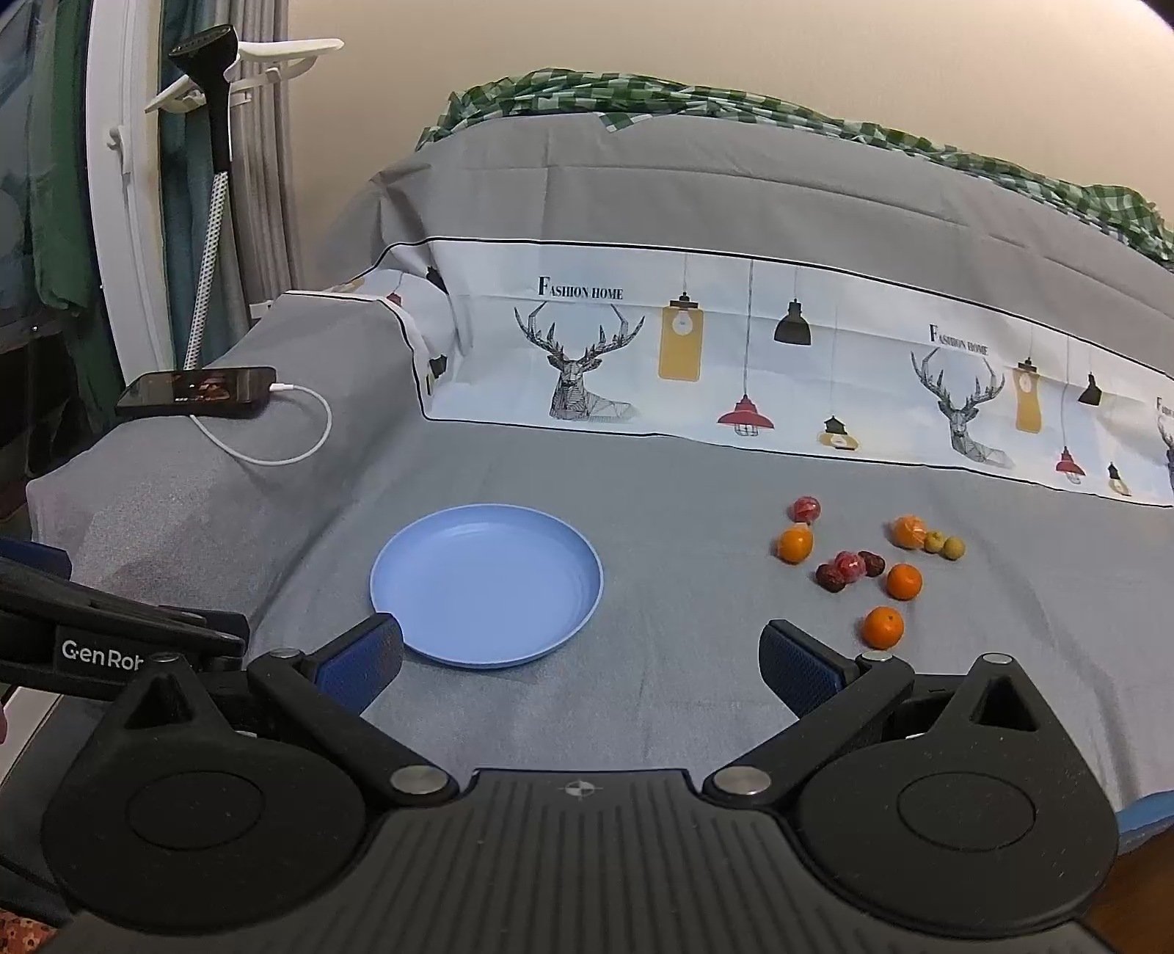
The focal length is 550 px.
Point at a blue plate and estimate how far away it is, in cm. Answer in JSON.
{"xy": [483, 584], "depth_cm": 47.9}
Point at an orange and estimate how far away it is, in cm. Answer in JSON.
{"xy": [882, 627], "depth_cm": 41.8}
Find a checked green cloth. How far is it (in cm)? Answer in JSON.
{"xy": [621, 97], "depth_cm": 72.5}
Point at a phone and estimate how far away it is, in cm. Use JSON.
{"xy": [213, 392], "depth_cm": 41.5}
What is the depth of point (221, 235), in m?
0.75
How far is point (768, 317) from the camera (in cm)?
75.6
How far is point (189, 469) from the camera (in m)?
0.36
